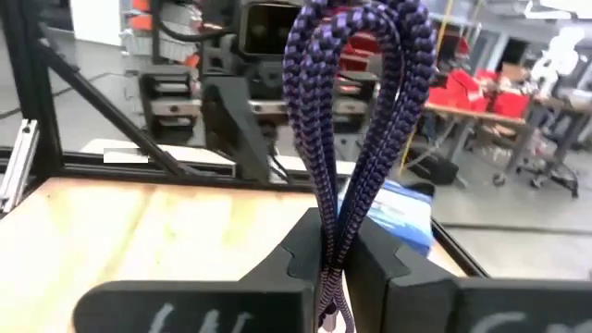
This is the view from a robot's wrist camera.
What's the range from the camera to pixel (349, 236)?
Approx. 82 millimetres
What's the depth of pixel (157, 184) in this frame?
Approx. 562 millimetres
Checking: how far is pixel (26, 288) from my camera right now?
Approx. 332 millimetres
Is pixel (546, 198) less than 4200 millimetres out from the lens?
Yes
